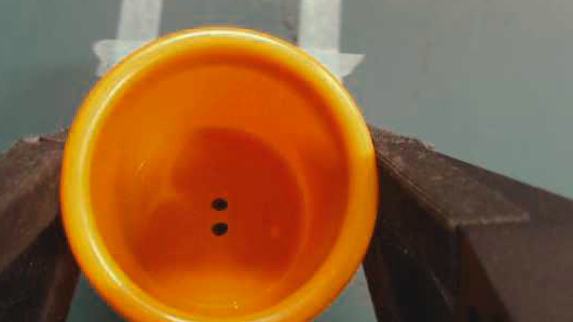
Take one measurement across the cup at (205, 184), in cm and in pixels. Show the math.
Real span: about 5.3 cm
Edge pixels: (60, 184), (377, 184)
Span in the image = 377 - 60 = 317 px
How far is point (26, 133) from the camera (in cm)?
18.1
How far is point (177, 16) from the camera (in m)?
0.194
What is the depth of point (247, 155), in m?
0.151
